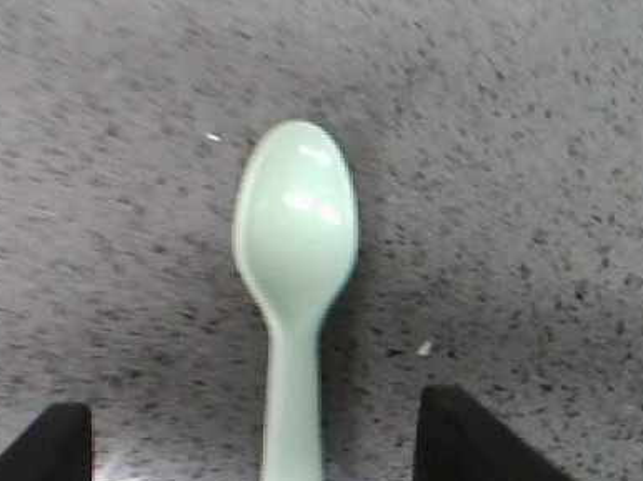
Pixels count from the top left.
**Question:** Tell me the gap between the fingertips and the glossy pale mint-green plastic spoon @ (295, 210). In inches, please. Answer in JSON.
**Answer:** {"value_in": 4.6}

